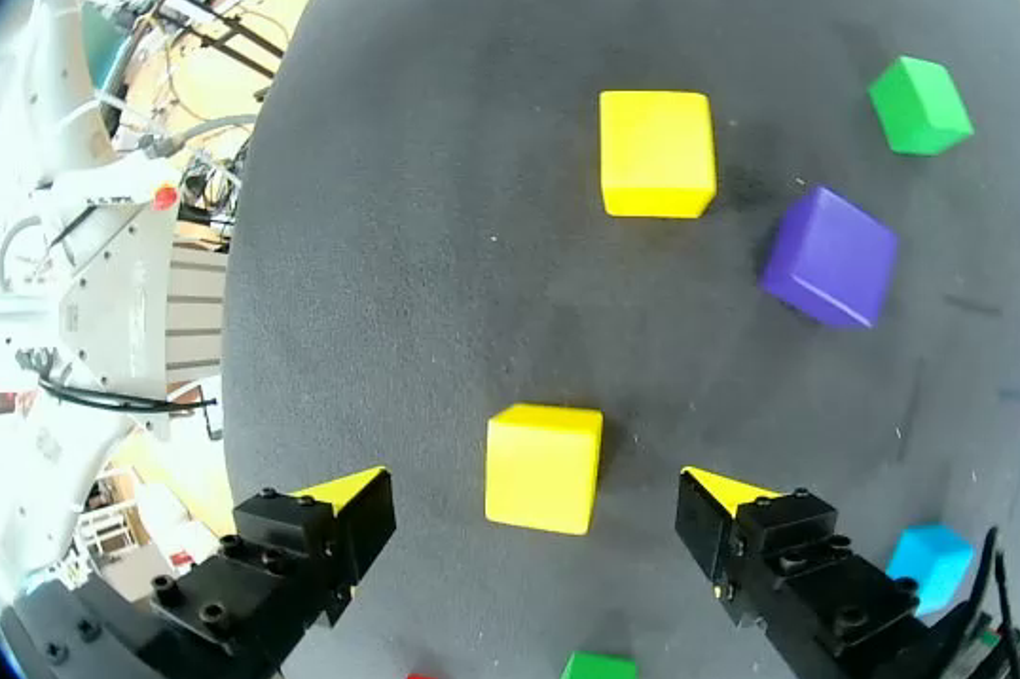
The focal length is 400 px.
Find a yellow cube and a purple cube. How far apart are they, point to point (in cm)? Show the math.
Yellow cube: pixel (543, 467), depth ≈ 10.2 cm
Purple cube: pixel (829, 258), depth ≈ 8.5 cm
Offset in the image plane ≈ 9.2 cm
Depth offset = 10.2 - 8.5 = 1.7 cm
Distance = sqrt(offset in the image plane^2 + depth offset^2) = sqrt(9.2^2 + 1.7^2) = 9.4 cm
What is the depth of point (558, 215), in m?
0.129
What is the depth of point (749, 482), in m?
0.119
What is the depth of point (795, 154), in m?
0.111
